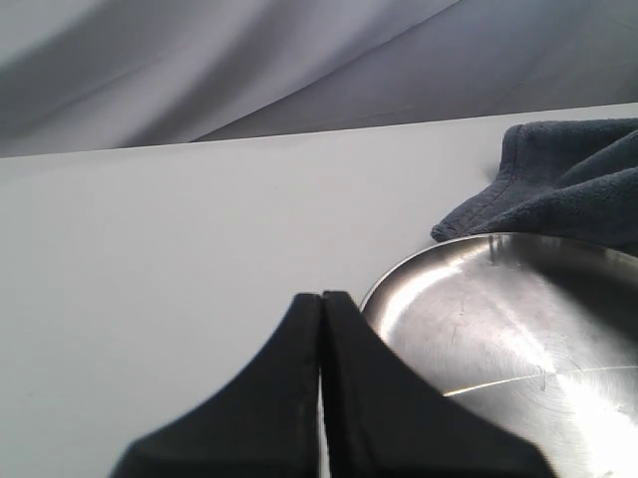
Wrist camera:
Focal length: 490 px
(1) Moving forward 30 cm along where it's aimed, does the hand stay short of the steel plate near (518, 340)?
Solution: No
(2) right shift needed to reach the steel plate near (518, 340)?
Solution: Yes
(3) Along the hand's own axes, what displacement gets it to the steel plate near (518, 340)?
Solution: 13.1 cm right, 11.8 cm down, 17.5 cm forward
